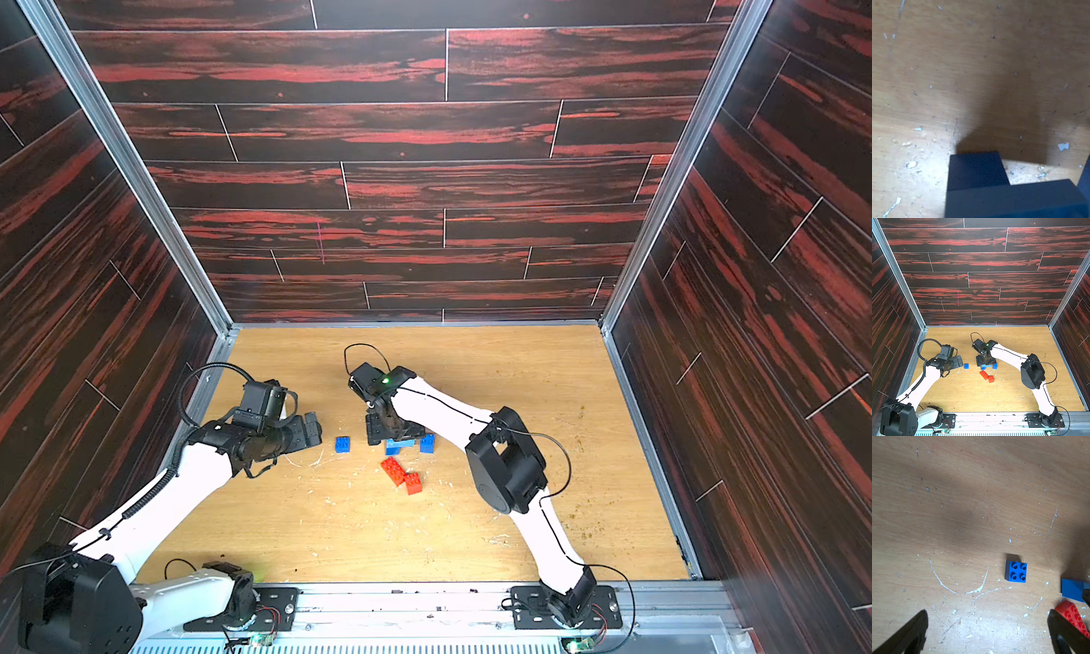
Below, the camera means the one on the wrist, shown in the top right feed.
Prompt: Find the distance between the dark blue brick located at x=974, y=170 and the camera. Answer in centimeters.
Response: Approx. 12.0 centimeters

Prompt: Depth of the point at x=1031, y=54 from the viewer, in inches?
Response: Approx. 5.0 inches

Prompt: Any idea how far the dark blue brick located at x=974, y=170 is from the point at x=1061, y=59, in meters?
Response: Approx. 0.079 meters

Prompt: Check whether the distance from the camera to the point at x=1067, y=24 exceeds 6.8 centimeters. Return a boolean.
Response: True

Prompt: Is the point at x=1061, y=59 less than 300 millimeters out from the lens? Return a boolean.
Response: True

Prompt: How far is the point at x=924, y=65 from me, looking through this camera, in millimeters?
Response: Approx. 133 millimeters

